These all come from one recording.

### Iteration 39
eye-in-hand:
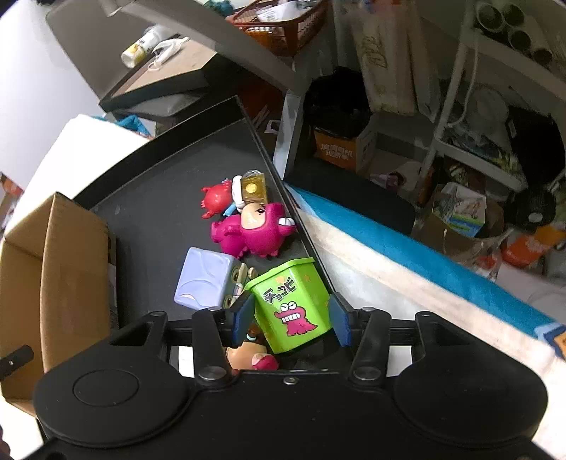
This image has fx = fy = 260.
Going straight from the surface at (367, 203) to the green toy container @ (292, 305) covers 15 in.

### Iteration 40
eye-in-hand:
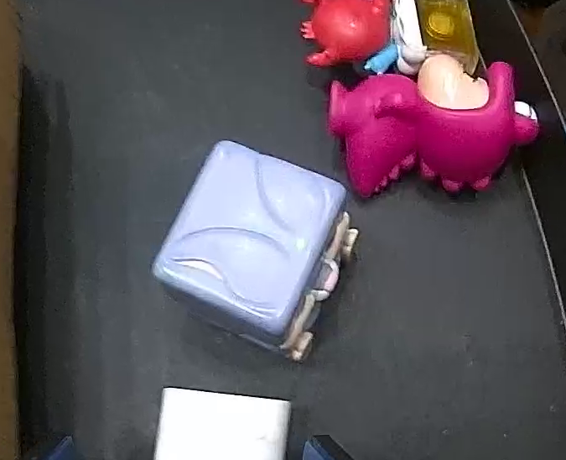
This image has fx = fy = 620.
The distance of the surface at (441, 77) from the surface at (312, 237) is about 3 in.
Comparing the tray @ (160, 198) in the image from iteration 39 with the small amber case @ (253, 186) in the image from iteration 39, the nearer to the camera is the small amber case.
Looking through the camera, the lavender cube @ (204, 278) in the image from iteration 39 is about 7 in away.
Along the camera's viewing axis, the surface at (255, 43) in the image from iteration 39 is 13 in out.
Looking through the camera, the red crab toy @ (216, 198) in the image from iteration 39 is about 9 in away.
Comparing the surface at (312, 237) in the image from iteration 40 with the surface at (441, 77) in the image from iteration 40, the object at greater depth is the surface at (441, 77) in the image from iteration 40.
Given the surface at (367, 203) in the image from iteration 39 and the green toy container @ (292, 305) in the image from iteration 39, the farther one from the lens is the surface at (367, 203) in the image from iteration 39.
